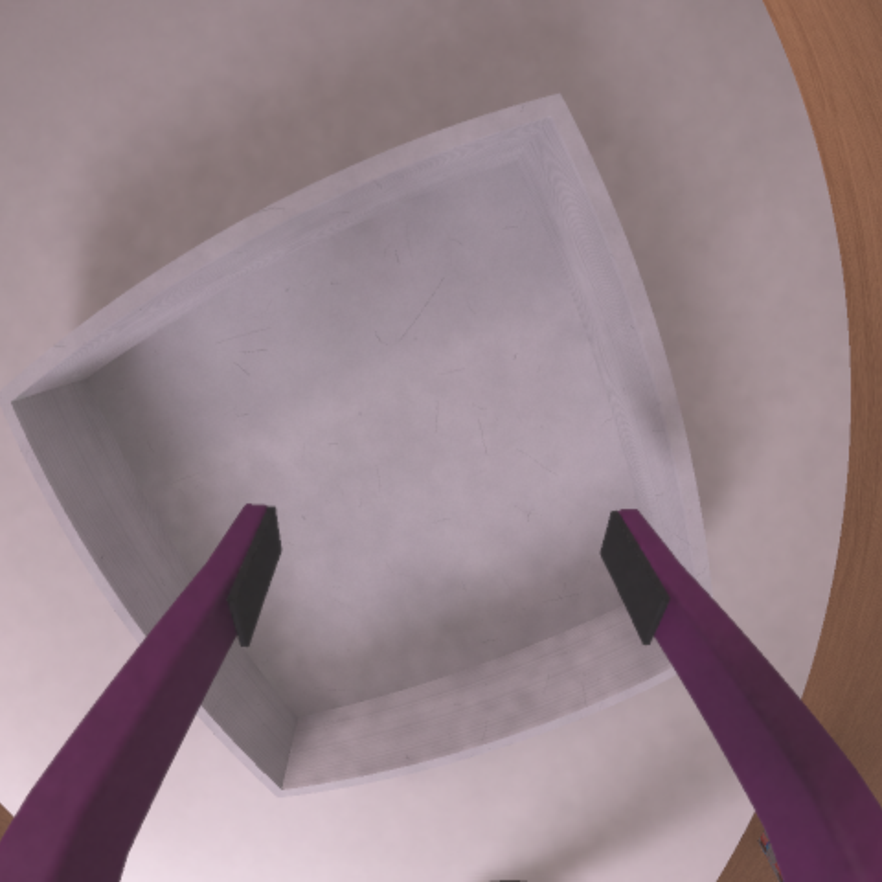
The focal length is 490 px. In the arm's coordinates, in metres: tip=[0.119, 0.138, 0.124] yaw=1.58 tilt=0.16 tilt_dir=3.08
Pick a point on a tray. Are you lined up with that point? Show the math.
Tray: pixel (386, 451)
Where the gripper would land: (435, 471)
Offset right in the picture: about -0.017 m
Offset up in the picture: about 0.007 m
Picture right, in the arm's axes = (cos(yaw), sin(yaw)) = (cos(1.58), sin(1.58)) = (-0.009, 1.000)
Picture up, in the arm's axes = (-sin(yaw), cos(yaw)) = (-1.000, -0.009)
Move = offset right * picture right + offset up * picture up = -0.017 * (-0.009, 1.000) + 0.007 * (-1.000, -0.009) = (-0.007, -0.017) m
New position = tip + move = (0.119, 0.138) + (-0.007, -0.017) = (0.112, 0.121) m
Distance to move = sqrt((-0.007)^2 + (-0.017)^2) = 0.018 m
Lined up (within 0.02 m)? 0.018 < 0.02, so yes
